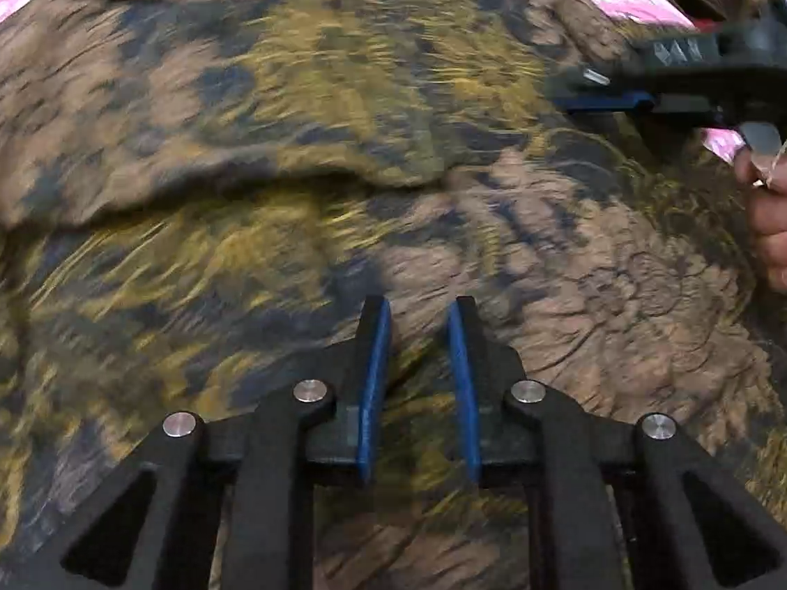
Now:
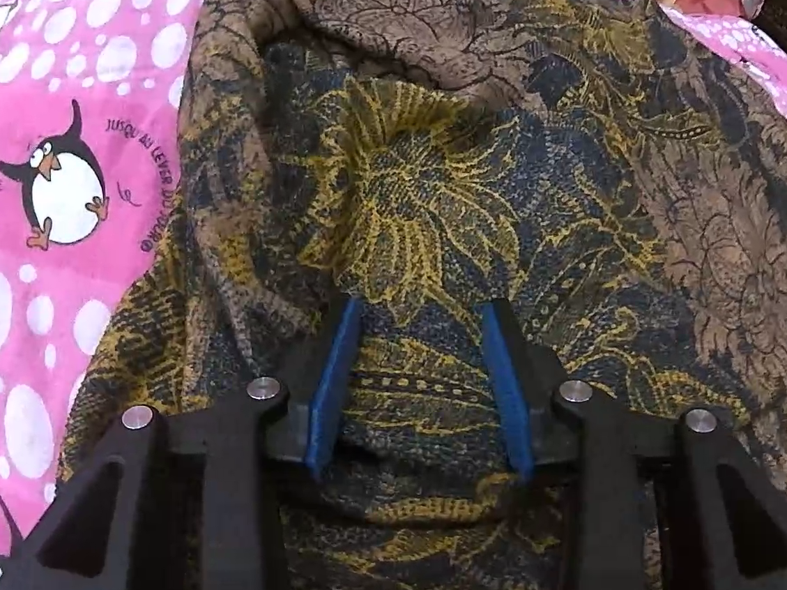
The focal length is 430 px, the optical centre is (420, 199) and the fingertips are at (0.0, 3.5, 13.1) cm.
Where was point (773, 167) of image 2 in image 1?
[545, 27]
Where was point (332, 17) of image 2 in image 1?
out of view
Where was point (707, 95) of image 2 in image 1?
out of view
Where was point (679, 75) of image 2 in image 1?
out of view
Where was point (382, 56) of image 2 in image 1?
[151, 0]
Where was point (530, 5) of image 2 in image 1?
out of view
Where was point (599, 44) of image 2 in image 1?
out of view
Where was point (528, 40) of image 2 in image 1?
out of view
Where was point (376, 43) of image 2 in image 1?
out of view
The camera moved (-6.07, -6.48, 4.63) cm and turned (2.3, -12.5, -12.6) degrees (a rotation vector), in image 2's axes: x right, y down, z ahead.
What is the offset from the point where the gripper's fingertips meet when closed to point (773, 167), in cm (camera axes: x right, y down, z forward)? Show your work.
In image 1: (545, 27)
Lens distortion: too large to triangulate
Depth: about 21.2 cm
Right of the camera: about 23.3 cm
Down from the camera: about -2.1 cm
Offset = (right, down, depth) - fingertips = (23.3, -2.1, 21.2) - (0.0, 3.5, 13.1) = (23.3, -5.6, 8.1) cm
Between the fingers? no
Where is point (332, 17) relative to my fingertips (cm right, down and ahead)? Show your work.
In image 1: out of view, so can't triangulate
Depth: about 15.6 cm
Right of the camera: about -3.5 cm
Down from the camera: about -7.1 cm
Offset = (right, down, depth) - fingertips = (-3.5, -7.1, 15.6) - (0.0, 3.5, 13.1) = (-3.5, -10.6, 2.5) cm
Between the fingers? no
